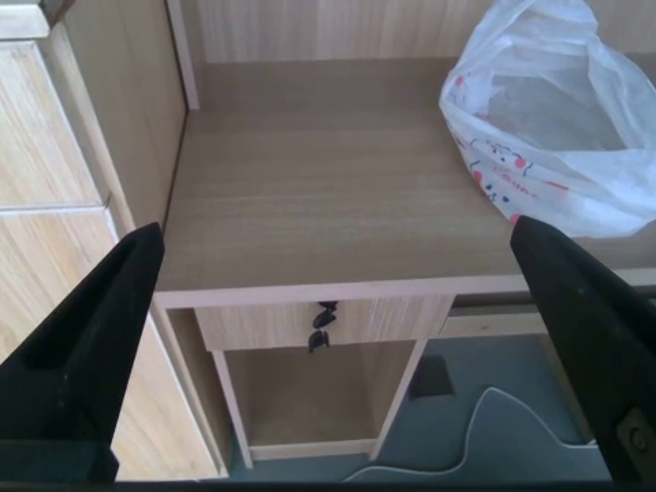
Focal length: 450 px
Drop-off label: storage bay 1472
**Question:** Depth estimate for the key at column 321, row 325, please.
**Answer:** The estimated depth of the key at column 321, row 325 from the camera is 0.487 m.

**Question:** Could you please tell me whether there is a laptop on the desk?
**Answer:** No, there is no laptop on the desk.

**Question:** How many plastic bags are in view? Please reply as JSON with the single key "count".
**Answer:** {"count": 1}

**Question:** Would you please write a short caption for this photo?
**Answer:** Gripper above a wooden desk

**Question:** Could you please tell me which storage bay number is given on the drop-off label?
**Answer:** The label gives storage bay 1472.

